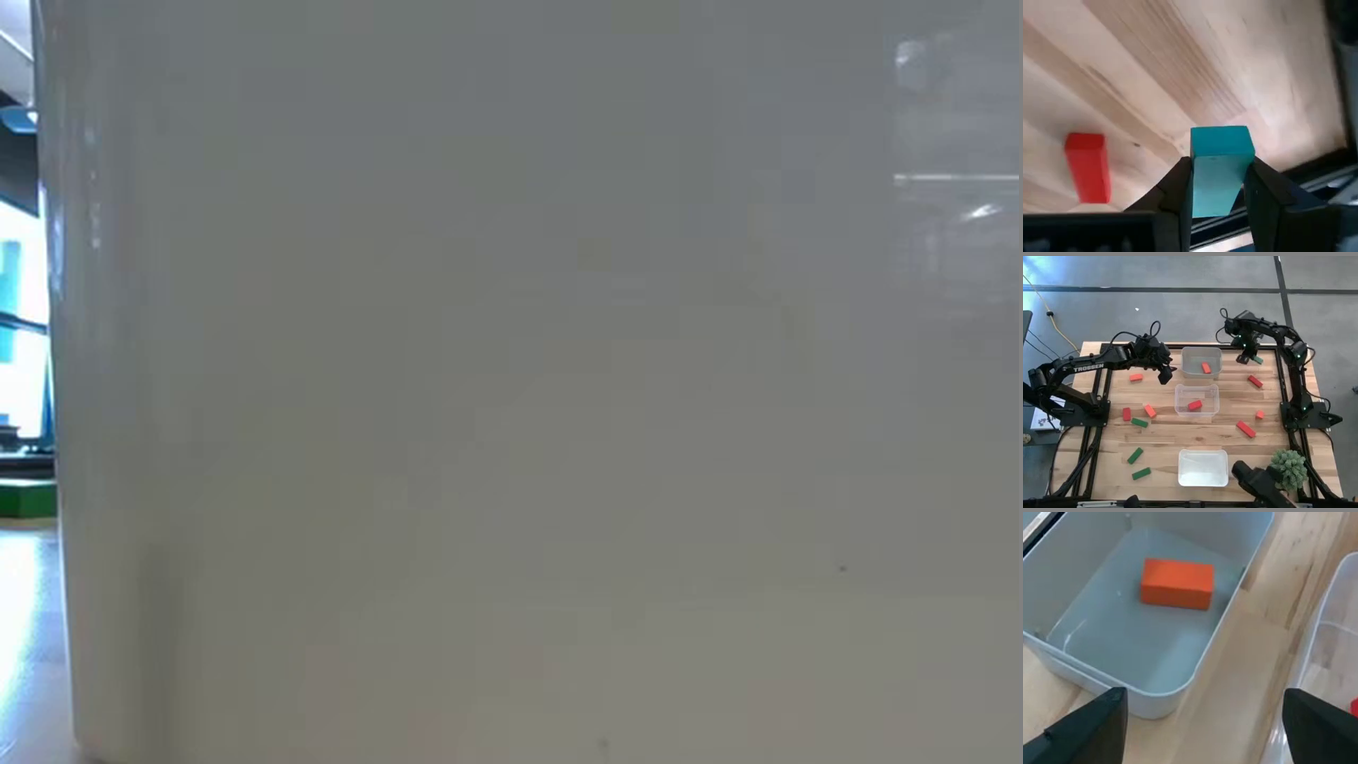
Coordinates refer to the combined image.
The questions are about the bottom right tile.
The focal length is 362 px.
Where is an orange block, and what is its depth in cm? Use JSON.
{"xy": [1177, 583], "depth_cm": 30.4}
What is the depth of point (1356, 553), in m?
0.267
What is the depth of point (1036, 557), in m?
0.252
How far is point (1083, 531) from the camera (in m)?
0.294
